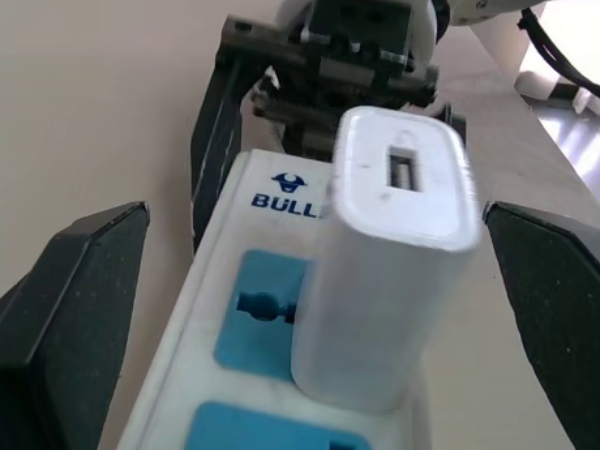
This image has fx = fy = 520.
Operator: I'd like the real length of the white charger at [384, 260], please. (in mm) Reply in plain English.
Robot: About 67 millimetres, I think.
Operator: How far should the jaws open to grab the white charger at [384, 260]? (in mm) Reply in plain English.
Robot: 24 millimetres, roughly.
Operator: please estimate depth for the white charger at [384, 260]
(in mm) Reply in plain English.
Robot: Roughly 88 millimetres from the viewpoint.
